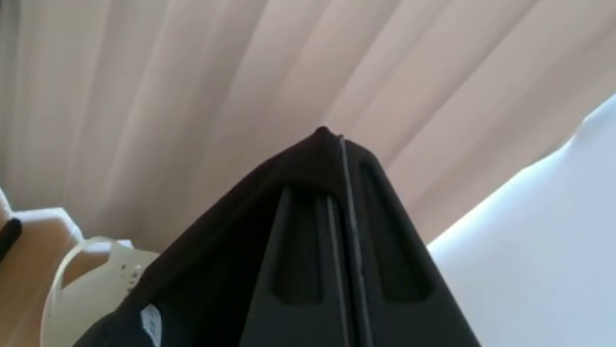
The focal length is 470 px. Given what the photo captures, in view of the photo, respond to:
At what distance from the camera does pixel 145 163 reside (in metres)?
1.10

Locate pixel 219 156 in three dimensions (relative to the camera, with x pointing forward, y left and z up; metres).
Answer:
(1.030, 0.191, 0.038)

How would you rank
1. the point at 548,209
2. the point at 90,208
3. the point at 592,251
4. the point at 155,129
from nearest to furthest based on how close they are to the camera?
the point at 592,251 < the point at 548,209 < the point at 155,129 < the point at 90,208

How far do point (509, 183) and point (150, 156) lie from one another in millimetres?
793

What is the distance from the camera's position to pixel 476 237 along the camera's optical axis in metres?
1.03

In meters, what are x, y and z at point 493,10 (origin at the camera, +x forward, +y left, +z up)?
(0.768, -0.301, 0.263)

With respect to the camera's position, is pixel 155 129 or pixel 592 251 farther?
pixel 155 129

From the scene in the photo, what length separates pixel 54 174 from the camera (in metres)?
1.18

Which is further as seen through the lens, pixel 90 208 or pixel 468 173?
pixel 90 208

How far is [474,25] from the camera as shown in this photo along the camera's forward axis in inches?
30.98

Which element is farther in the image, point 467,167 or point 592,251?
point 467,167

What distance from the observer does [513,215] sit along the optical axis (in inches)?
37.62

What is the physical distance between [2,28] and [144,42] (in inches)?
11.22

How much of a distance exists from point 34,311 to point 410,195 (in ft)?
3.15

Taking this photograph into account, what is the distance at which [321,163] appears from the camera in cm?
11.1

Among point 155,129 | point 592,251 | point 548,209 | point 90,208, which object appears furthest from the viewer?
point 90,208

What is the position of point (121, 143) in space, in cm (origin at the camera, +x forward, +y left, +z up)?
(103.1, 41.0, 6.7)

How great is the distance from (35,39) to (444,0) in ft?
2.44

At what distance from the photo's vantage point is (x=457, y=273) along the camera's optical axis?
3.393 ft

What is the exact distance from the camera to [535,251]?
86.5 centimetres

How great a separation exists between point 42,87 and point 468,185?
0.92m

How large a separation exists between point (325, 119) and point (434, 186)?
0.30 meters

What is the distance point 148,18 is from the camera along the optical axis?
2.723 ft
